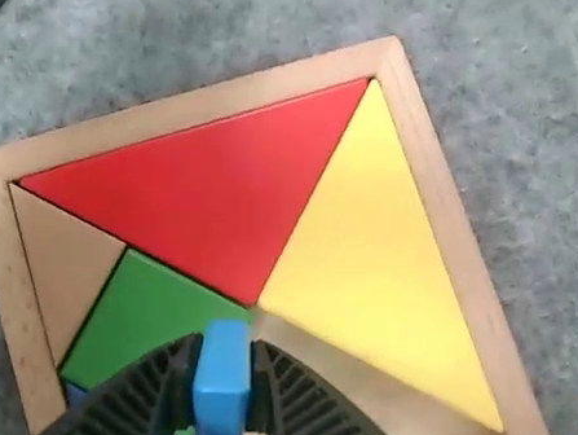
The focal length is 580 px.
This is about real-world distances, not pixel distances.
How far is the point at 432,346 away from the point at 237,206? ~7.5 centimetres
Quick check: how far is the point at 195,413 from the point at 516,80? 15.0 centimetres or so.
What's the depth to the point at 432,346? About 18.5 centimetres.
Calculate the distance from the point at 545,89 to the point at 157,405. ~16.2 centimetres
Compute the depth of the point at 157,405 in camera coordinates. That's 9.5 centimetres.
Need to know how much deeper the point at 237,206 is than the point at 180,378. The point at 237,206 is farther by 7.5 centimetres.
Depth reading at the point at 195,413? It's 10.8 centimetres away.
